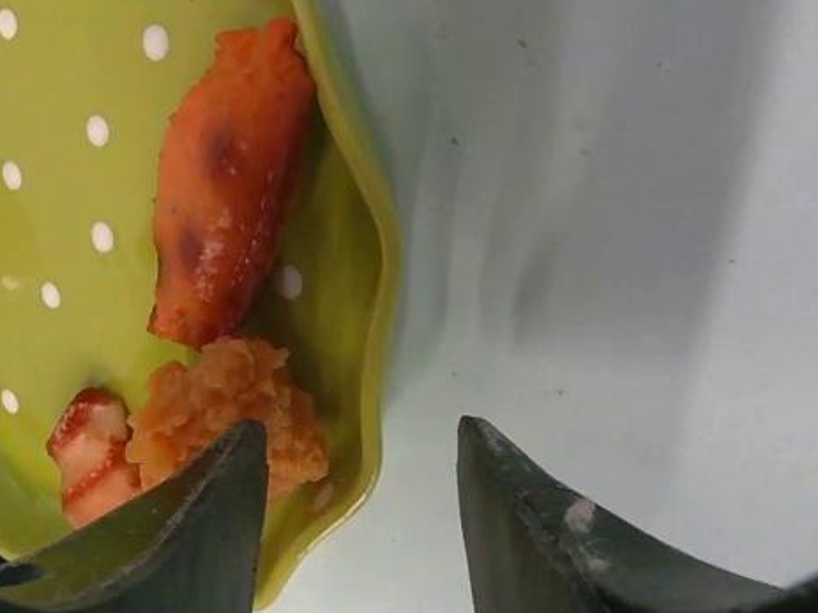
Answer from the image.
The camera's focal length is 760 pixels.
If the hand sits mid-frame, which side of it, right or left, has more room to spare because of the orange wing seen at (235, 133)?
A: left B: right
Answer: B: right
Sweeping your eyes across from the left edge, would the lime plate seen at (7, 48) be seen after or before the midpoint?
A: after B: before
Answer: B: before
With x growing to the right, is centre_x minus the lime plate seen at (7, 48)'s x greater than zero?
A: no B: yes
Answer: B: yes
If the robot was trying to centre the orange wing, did its aim overshoot to the left?
A: yes B: no
Answer: B: no
